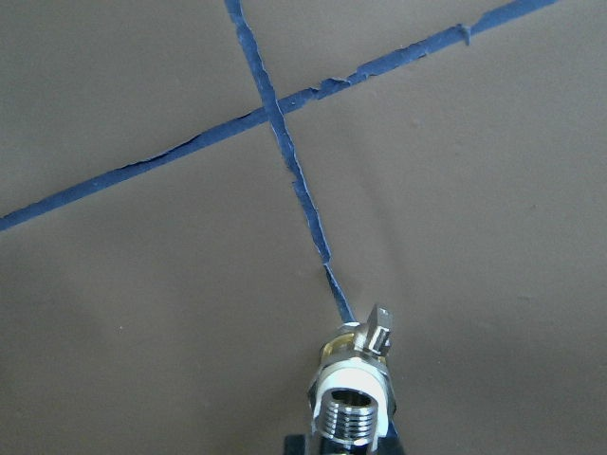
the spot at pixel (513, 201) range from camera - 27cm
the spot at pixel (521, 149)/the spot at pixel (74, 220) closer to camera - The spot at pixel (521, 149)
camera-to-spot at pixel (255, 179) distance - 29cm
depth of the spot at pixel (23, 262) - 32cm
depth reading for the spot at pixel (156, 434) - 31cm
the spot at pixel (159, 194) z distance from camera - 30cm
